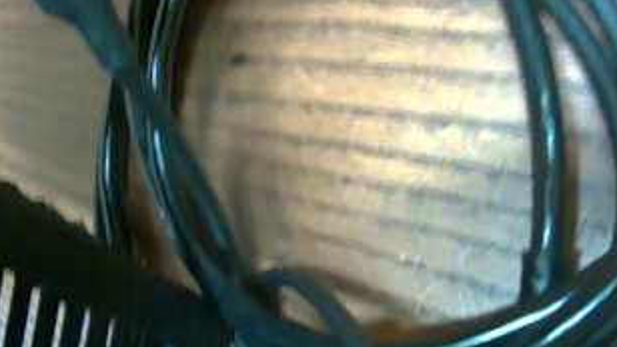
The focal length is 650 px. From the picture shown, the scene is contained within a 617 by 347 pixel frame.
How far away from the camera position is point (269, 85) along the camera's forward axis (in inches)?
5.38

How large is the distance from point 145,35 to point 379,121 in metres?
0.06

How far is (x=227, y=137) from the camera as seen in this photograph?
141mm

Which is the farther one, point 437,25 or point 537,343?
point 437,25

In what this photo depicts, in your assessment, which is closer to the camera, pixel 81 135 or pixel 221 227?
pixel 221 227

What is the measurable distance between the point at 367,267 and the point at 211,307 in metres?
0.03

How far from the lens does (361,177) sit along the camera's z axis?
0.405 feet

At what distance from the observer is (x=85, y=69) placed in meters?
0.17

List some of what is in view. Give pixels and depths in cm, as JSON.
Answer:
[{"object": "coil", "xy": [503, 187], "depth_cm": 11.0}]

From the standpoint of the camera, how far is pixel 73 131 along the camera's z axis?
0.17 meters

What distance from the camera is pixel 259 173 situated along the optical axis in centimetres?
13.6

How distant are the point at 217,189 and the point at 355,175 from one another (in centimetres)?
3.3

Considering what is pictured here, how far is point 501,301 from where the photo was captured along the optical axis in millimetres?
108

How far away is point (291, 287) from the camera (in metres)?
0.13

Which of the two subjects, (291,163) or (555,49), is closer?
(555,49)

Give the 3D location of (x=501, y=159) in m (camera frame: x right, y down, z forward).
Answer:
(0.032, -0.002, 0.111)

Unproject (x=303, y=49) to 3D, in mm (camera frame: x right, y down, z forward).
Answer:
(-1, -24, 133)
